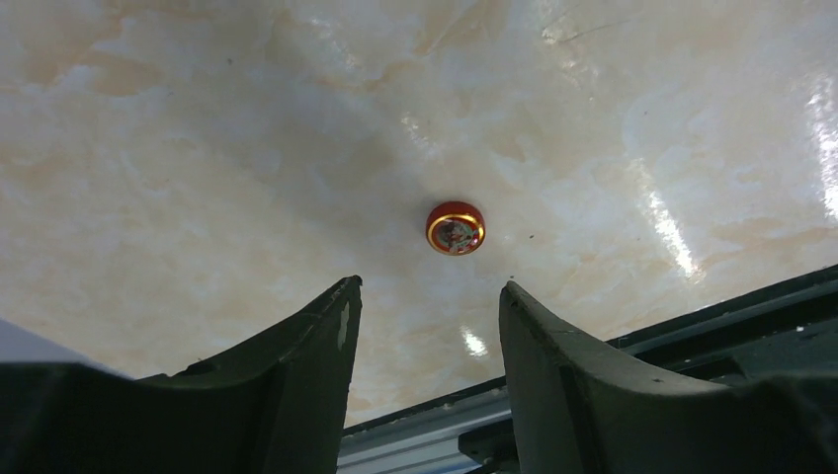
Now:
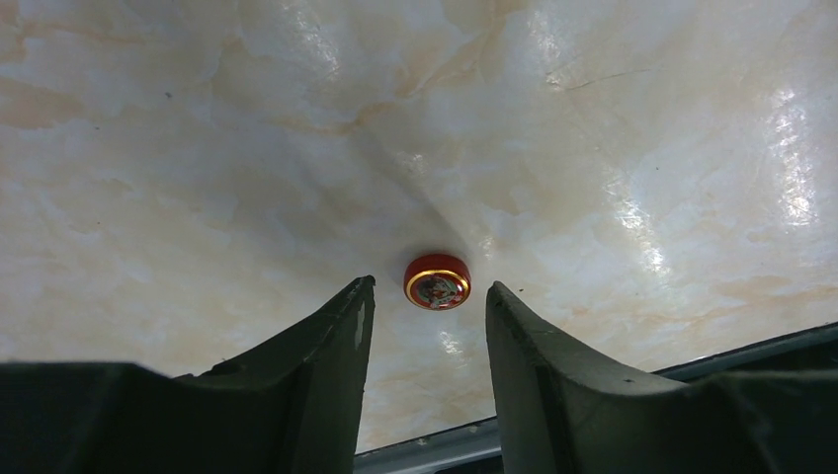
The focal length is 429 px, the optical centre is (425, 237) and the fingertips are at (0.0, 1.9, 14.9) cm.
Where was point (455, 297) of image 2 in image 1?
[471, 241]
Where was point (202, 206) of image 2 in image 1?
[252, 162]
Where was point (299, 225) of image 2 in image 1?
[334, 178]
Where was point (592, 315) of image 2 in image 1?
[599, 262]
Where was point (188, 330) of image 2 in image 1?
[238, 283]
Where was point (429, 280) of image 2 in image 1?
[447, 225]
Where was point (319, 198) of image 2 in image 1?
[351, 152]
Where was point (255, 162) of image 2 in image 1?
[298, 119]
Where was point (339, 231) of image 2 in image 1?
[368, 182]
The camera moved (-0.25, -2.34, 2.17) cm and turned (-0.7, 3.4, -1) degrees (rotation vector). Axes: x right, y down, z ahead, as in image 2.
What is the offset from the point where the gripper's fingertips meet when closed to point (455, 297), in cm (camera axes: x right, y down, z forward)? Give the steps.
In image 1: (471, 241)
Lens distortion: small
Corrected for the turn = (471, 241) rotated by (0.7, -3.4, 1) degrees = (445, 236)
Parallax in y = 236 − 297 = -61 px
Pixels from centre = 236 − 237 = -1 px
Depth = (focal length × move down − pixels from centre × move ahead) ÷ parallax = (429 × (-2.34) − (-1) × 2.17) ÷ (-61) = (-1003.86 − (-2.17)) ÷ (-61) = -1001.69 ÷ (-61) = 16.4 cm
Right of the camera = (x − centre x) × depth ÷ focal length = (455 − 425) × 16.4 ÷ 429 = 1.1 cm
Down from the camera = (y − centre y) × depth ÷ focal length = (297 − 237) × 16.4 ÷ 429 = 2.3 cm
Offset = (right, down, depth) − fingertips = (1.1, 2.3, 16.4) − (0.0, 1.9, 14.9) = (1.1, 0.4, 1.5) cm
Would closing now pinch that exact spot? maybe
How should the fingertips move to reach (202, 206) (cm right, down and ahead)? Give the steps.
In image 1: (252, 162)
Lens distortion: small
Corrected for the turn = (252, 162) rotated by (0.7, -3.4, 1) degrees = (223, 151)
Parallax in y = 151 − 206 = -55 px
Pixels from centre = 151 − 237 = -86 px
Depth = (focal length × move down − pixels from centre × move ahead) ÷ parallax = (429 × (-2.34) − (-86) × 2.17) ÷ (-55) = (-1003.86 − (-186.62)) ÷ (-55) = -817.24 ÷ (-55) = 14.9 cm
Right of the camera = (x − centre x) × depth ÷ focal length = (202 − 425) × 14.9 ÷ 429 = -7.7 cm
Down from the camera = (y − centre y) × depth ÷ focal length = (206 − 237) × 14.9 ÷ 429 = -1.1 cm
Offset = (right, down, depth) − fingertips = (-7.7, -1.1, 14.9) − (0.0, 1.9, 14.9) = (-7.7, -3.0, 0.0) cm
Would closing now pinch that exact spot? no
